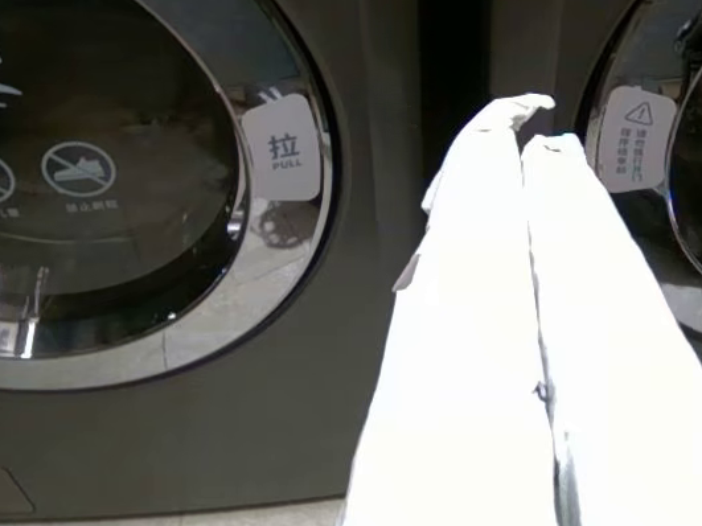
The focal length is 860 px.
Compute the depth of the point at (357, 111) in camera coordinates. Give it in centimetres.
66.1 centimetres or so.
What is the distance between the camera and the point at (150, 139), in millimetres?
The depth is 675 millimetres.
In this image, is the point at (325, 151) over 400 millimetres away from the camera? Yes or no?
yes
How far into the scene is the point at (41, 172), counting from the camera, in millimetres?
About 697 millimetres from the camera.
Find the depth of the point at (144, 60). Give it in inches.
It's roughly 24.4 inches from the lens.
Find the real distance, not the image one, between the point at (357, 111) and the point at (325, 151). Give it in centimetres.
I get 4.4 centimetres.
